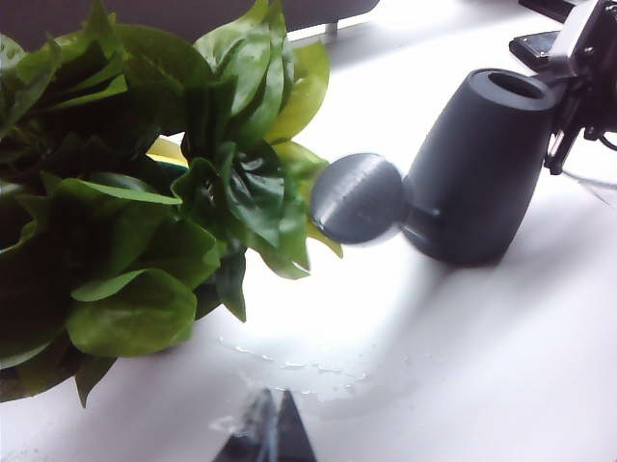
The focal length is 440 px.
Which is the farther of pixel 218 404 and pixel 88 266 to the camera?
pixel 218 404

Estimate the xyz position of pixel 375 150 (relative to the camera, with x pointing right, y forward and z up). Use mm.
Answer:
(78, 582, 109)

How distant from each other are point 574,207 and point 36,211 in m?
0.563

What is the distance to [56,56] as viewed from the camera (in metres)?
0.181

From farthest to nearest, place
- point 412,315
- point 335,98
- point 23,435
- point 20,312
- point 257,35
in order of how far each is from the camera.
point 335,98 → point 412,315 → point 23,435 → point 257,35 → point 20,312

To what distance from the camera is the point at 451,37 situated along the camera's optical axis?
2.614 ft

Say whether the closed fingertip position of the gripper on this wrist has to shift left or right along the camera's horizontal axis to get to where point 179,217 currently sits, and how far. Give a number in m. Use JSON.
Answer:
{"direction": "left", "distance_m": 0.049}

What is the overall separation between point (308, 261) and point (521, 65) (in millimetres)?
700

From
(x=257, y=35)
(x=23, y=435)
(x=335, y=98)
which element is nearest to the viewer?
(x=257, y=35)

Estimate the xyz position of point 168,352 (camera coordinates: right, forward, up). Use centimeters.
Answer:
(-13.0, 38.6, -10.6)

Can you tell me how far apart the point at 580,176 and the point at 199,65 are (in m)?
0.537

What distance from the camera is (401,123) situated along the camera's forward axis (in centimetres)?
62.4

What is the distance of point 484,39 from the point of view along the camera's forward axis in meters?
0.801

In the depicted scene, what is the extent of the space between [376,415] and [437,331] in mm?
102

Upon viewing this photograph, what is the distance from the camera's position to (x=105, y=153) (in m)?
0.190

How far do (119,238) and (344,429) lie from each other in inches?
10.09

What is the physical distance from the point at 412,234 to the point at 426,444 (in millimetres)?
213

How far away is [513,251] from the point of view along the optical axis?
1.601 ft

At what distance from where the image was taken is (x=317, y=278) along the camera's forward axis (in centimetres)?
44.6

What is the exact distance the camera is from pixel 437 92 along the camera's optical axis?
0.680 meters

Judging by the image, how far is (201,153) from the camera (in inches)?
8.85

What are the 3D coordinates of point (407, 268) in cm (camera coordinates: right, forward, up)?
(9.6, 46.4, -3.8)

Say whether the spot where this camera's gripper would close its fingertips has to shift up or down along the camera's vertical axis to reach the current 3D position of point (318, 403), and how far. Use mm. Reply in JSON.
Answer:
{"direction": "down", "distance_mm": 106}

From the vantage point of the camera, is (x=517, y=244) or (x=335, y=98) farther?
(x=335, y=98)

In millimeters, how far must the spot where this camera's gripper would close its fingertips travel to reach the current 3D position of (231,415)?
290

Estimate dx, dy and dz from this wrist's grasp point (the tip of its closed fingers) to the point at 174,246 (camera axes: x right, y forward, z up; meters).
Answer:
(-0.052, 0.094, 0.032)
